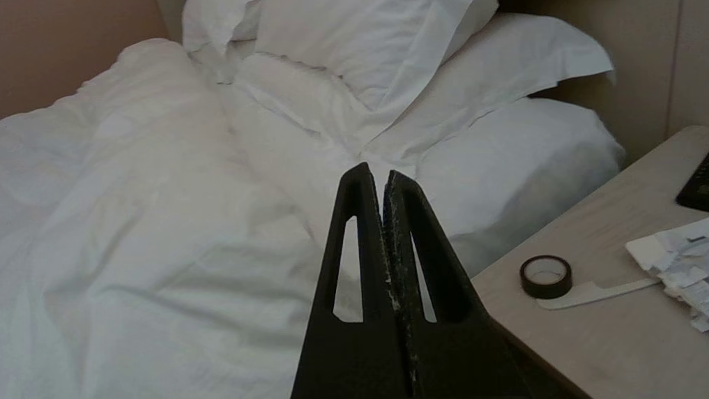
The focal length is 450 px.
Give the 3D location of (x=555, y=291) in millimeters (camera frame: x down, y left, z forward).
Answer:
(101, -220, 494)

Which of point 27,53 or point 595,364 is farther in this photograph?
point 27,53

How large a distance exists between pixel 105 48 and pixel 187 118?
1918 mm

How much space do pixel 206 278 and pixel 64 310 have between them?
5.81 inches

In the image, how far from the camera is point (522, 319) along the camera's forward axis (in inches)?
19.36

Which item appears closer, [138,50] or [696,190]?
[696,190]

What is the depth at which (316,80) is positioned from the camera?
2.700ft

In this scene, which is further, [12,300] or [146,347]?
[12,300]

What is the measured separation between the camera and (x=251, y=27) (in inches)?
47.19

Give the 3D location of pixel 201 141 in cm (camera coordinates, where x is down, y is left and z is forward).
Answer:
(-8.6, 23.1, 67.6)

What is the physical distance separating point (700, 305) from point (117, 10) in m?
2.613

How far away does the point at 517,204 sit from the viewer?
0.611 meters

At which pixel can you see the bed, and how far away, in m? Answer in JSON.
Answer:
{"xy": [528, 154], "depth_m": 0.632}

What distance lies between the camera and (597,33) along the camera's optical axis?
728 mm

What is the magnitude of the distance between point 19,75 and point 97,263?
225.2cm

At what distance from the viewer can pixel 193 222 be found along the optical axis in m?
0.469

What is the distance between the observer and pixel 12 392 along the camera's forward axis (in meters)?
0.450

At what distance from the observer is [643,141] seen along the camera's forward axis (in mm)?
748
